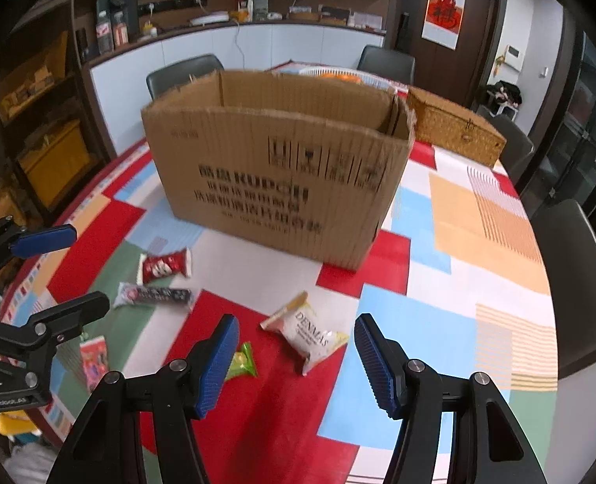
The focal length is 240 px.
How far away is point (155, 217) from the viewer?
0.28m

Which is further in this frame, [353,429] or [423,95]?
[423,95]

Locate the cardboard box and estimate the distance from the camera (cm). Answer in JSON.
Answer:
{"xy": [277, 171], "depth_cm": 17.5}

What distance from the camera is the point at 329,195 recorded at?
0.18 m

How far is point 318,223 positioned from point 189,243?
0.504 ft

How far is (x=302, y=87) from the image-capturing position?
0.796 feet

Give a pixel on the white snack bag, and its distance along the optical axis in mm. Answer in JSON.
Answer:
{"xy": [307, 334], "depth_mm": 180}

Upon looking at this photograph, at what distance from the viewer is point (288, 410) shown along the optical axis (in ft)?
0.53

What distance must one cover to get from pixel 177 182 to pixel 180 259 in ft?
0.26

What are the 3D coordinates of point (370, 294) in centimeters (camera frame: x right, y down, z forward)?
(7.4, 5.2, 23.3)

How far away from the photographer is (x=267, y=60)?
1545 millimetres

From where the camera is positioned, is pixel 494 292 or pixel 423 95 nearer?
pixel 494 292

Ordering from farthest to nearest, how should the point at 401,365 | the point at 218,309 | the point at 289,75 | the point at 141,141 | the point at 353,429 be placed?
the point at 141,141 > the point at 289,75 > the point at 218,309 > the point at 353,429 > the point at 401,365

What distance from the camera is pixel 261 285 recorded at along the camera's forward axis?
233mm

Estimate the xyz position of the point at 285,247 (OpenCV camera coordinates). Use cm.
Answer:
(-1.3, 0.6, 24.9)

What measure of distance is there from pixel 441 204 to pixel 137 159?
0.54 meters

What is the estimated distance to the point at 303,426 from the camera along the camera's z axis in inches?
6.06

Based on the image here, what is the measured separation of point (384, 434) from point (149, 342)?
232 millimetres

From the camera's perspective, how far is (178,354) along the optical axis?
0.18m
